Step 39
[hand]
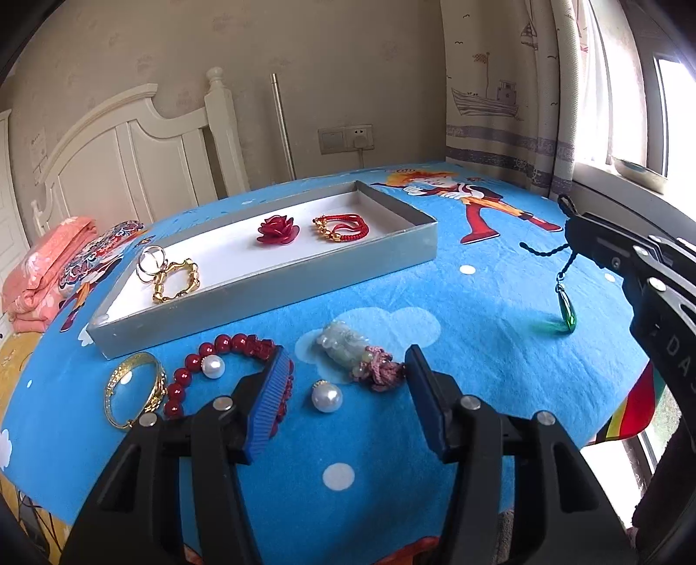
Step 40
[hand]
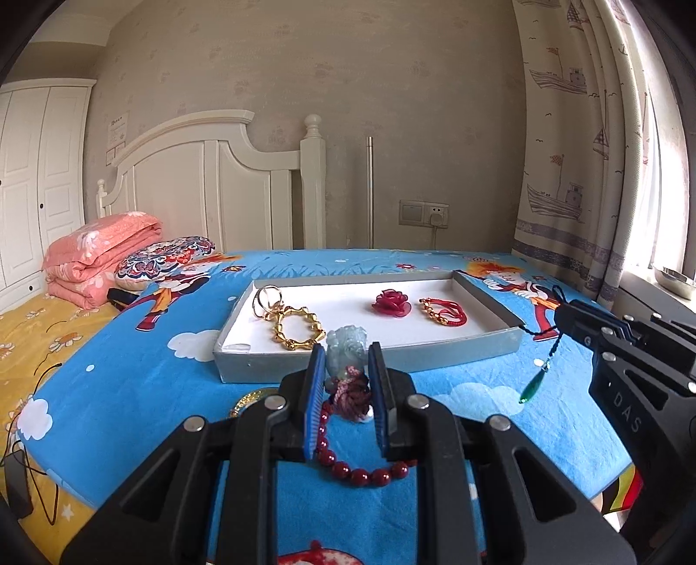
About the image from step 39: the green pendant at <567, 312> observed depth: 12.2 centimetres
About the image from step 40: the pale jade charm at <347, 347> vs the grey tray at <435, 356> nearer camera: the pale jade charm
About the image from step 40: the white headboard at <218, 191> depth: 95.8 centimetres
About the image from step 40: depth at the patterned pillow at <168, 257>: 65.9 centimetres
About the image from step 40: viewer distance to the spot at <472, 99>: 71.0 centimetres
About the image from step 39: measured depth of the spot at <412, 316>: 16.2 centimetres
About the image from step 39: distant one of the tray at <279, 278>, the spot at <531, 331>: the tray at <279, 278>
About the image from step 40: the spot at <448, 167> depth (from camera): 82.4 centimetres
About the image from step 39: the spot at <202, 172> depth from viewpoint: 77.3 centimetres
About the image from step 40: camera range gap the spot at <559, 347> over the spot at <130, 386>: 5.5 centimetres
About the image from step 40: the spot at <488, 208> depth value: 83.9 centimetres
